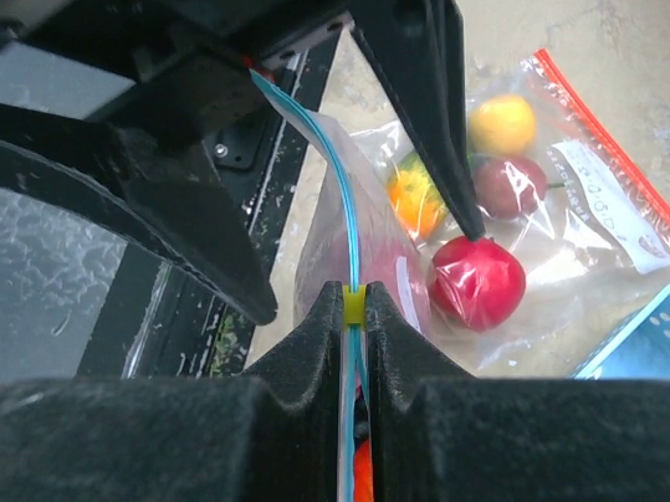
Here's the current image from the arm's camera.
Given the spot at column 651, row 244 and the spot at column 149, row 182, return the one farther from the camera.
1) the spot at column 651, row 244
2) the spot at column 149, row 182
1
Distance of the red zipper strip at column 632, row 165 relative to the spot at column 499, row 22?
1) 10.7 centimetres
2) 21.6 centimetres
2
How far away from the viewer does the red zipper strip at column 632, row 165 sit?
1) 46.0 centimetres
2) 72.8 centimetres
1
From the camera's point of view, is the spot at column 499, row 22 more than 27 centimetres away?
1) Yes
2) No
1
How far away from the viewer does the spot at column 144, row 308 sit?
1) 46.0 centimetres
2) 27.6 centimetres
1
